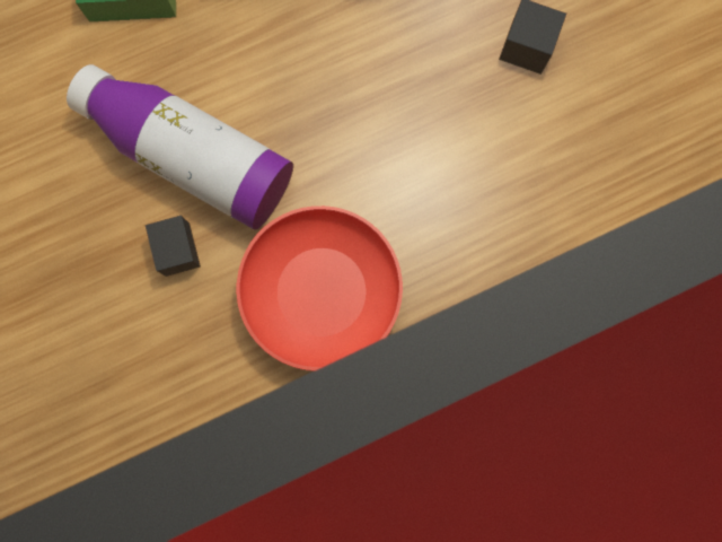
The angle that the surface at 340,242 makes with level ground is 29 deg.
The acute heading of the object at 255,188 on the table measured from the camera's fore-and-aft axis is 61 deg.
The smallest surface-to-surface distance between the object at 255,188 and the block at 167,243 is 1.4 cm.
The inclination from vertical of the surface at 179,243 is 90 deg.
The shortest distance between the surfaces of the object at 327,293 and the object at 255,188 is 0.5 cm.
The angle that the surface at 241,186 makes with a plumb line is 70 deg.
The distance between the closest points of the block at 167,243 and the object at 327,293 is 2.9 cm.
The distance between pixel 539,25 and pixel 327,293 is 20.8 cm.
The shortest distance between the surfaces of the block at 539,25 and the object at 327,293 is 14.1 cm.
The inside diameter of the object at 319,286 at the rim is 9.2 cm.
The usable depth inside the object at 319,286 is 2.3 cm.
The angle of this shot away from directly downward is 9 deg.
